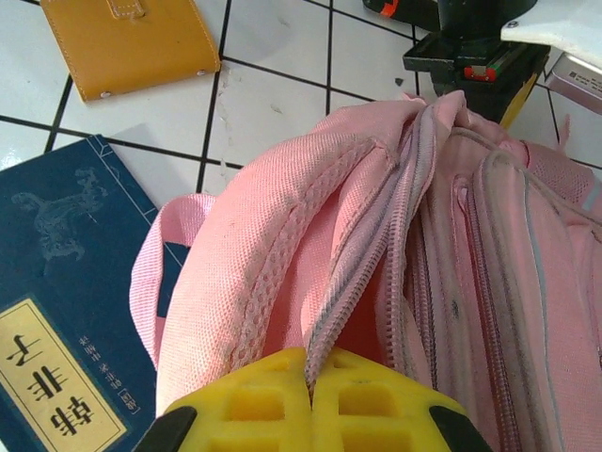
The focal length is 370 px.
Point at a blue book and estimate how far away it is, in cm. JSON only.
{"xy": [78, 377], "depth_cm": 20.3}
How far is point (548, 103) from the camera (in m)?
0.456
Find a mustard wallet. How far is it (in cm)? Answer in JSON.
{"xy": [122, 46], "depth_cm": 26.5}
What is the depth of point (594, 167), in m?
0.449
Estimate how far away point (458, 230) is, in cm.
14.9
